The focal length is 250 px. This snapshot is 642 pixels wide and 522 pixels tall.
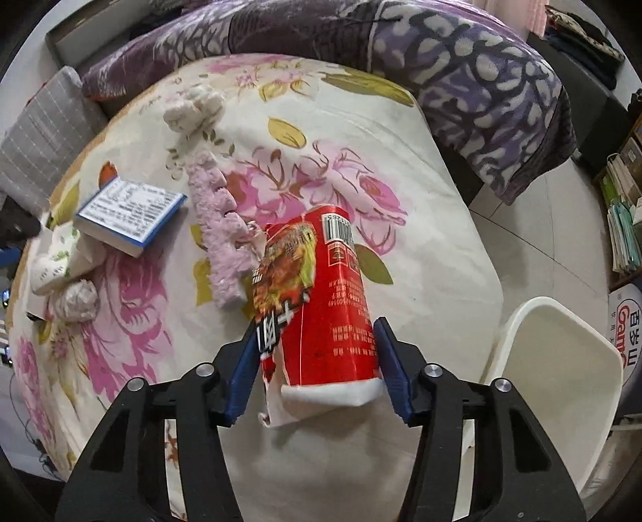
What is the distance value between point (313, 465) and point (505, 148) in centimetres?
36.2

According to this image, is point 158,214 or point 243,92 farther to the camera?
point 243,92

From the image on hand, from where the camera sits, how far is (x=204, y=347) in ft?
0.428

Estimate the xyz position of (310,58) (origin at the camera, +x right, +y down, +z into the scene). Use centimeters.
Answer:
(-1.6, -30.2, 27.3)

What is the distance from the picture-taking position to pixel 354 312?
3.74 inches

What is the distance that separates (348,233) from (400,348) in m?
0.055

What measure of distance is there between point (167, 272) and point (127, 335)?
0.194 feet

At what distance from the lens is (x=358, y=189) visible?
164 mm

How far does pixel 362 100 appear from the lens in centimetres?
20.9

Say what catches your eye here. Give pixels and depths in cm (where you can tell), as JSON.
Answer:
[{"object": "tissue pack", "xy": [52, 260]}, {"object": "blue-and-white box", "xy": [132, 217], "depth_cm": 13.8}, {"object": "red instant-noodle cup", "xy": [337, 305], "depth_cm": 9.4}, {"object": "pink fluffy cloth", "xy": [219, 225], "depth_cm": 14.5}, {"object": "purple blanket", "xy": [462, 80], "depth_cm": 20.8}, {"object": "paper ball", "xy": [78, 298]}]

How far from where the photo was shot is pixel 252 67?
0.833 ft

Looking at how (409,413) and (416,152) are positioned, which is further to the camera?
(416,152)

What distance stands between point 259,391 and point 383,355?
0.242 ft

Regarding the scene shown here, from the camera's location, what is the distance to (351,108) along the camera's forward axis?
0.662ft

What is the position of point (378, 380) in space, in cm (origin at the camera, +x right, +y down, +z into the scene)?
(2.3, 4.7, 8.8)

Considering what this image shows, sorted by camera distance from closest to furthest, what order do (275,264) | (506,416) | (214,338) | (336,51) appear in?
(506,416) → (275,264) → (214,338) → (336,51)

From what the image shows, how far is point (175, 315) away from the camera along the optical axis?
5.46 inches

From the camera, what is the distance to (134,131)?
0.227 m
